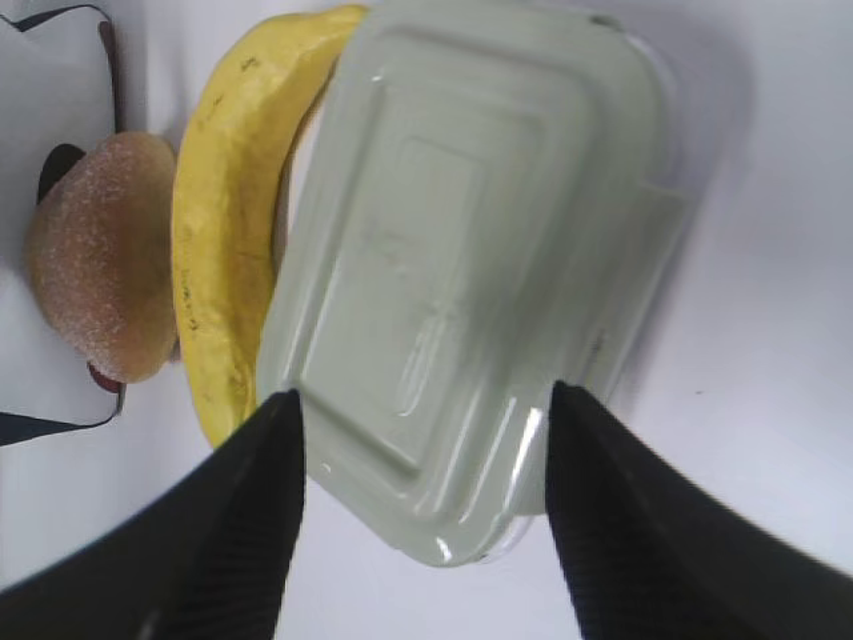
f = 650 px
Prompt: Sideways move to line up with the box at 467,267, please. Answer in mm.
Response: Right 12 mm

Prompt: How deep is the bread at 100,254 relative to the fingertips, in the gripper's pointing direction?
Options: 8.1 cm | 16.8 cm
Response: 16.8 cm

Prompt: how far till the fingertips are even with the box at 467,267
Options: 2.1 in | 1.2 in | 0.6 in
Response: 2.1 in

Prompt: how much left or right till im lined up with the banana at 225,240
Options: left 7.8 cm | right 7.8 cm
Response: left 7.8 cm

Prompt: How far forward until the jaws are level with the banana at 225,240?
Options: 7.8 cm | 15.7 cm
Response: 15.7 cm

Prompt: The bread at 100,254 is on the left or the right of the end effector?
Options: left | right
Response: left

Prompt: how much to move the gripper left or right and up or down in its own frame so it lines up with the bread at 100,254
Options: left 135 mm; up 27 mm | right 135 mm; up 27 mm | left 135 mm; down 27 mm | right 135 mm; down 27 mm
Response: left 135 mm; down 27 mm

